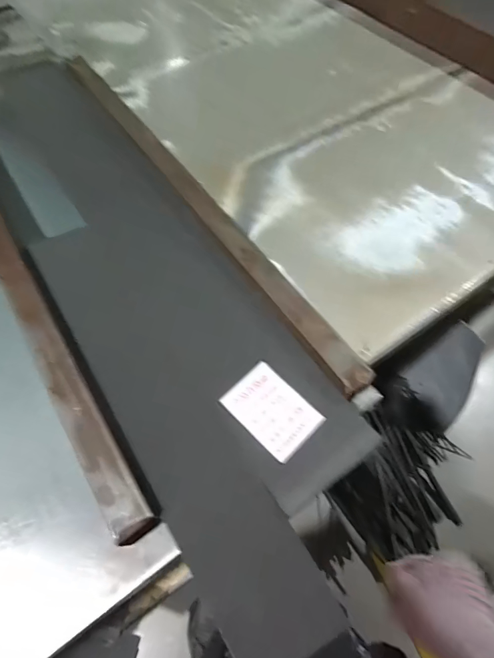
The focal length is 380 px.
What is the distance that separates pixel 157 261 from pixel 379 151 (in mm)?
562

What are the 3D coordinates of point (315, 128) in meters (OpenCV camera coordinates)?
(0.150, -0.441, 0.827)

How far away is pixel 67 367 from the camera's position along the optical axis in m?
0.452

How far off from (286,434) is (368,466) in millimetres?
814

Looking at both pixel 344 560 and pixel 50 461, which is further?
pixel 344 560

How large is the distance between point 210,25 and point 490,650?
1.338 metres

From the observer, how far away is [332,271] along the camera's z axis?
0.632 m

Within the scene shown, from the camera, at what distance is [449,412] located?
1.230m

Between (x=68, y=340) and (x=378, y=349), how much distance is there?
432mm

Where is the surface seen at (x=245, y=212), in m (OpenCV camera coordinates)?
(-0.002, -0.212, 0.684)

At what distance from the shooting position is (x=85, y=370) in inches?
18.21

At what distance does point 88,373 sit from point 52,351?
0.055 metres

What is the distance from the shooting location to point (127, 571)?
0.425 meters

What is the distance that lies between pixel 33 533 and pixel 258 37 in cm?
120.9

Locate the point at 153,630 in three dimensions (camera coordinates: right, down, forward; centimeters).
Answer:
(-26.3, 85.0, 106.1)

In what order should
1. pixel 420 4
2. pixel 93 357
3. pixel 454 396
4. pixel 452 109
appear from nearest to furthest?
pixel 93 357, pixel 452 109, pixel 420 4, pixel 454 396

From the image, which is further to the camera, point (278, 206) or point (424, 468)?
point (424, 468)

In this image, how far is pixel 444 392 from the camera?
1.238 metres

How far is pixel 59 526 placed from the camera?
1.465 ft

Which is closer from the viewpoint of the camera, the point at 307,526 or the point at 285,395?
the point at 285,395

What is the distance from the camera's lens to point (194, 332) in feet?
2.079

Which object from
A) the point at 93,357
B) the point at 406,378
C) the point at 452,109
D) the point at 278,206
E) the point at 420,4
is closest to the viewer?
the point at 93,357

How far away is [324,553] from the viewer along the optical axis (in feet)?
3.706
